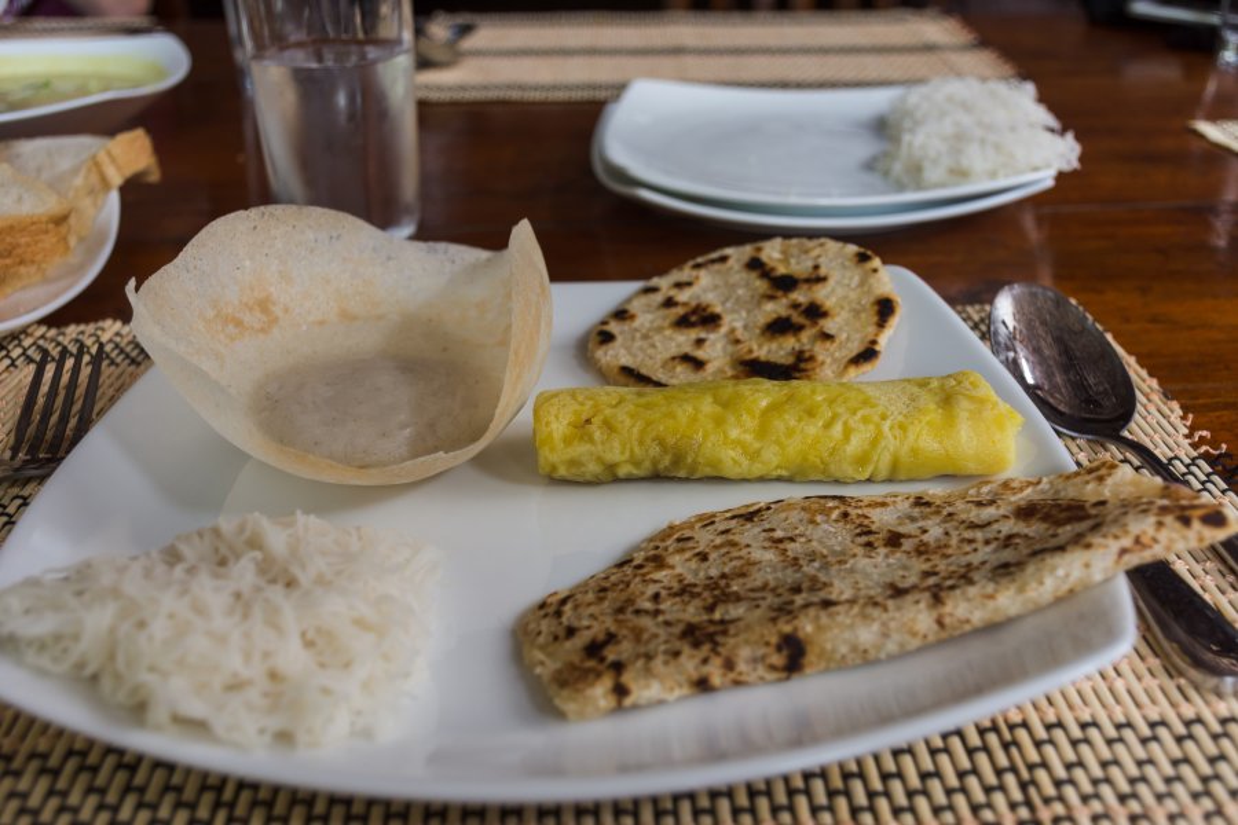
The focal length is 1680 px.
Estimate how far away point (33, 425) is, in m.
0.520
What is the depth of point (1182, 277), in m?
0.609
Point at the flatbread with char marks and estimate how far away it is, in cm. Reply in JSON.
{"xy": [751, 318], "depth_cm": 54.3}
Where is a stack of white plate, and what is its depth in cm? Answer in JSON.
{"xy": [773, 158], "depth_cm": 66.9}
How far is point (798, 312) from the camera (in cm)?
54.1
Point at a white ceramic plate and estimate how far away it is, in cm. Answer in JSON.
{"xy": [801, 216], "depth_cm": 62.2}
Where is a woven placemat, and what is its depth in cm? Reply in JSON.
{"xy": [702, 51], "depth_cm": 86.5}
